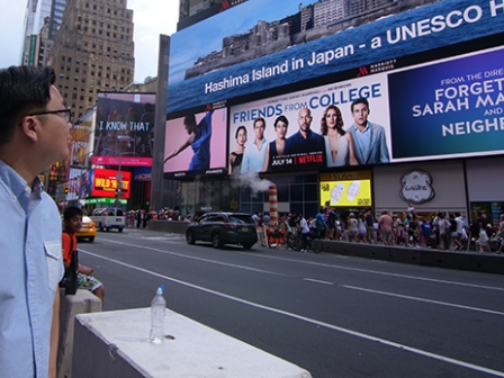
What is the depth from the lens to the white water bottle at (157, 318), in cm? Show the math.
Edges: (160, 285), (157, 344)
True size across the line of sight ≈ 37.4 cm
Size in the image = √((160 - 157)² + (344 - 285)²) = 59 px
Focal length ≈ 420 px
Distance = focal length · true size / size in the image = 420 · 37.4 / 59 = 266.2 cm
